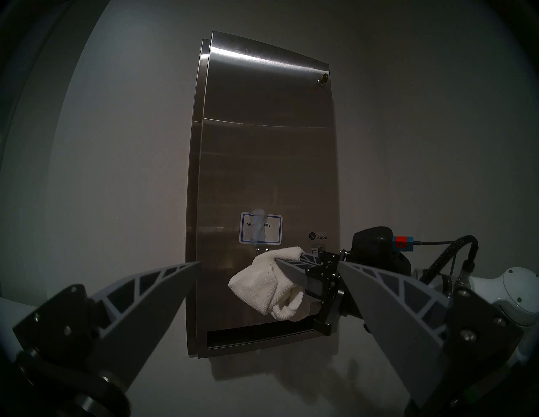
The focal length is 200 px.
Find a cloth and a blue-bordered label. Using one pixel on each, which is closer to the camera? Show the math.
Cloth: at (262, 288), depth ≈ 27.9 cm
Blue-bordered label: at (261, 228), depth ≈ 39.9 cm
Compare the depths: 27.9 < 39.9
Closer to the camera: cloth
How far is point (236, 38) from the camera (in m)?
0.414
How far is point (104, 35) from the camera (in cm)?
36.7
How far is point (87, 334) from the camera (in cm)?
4.4
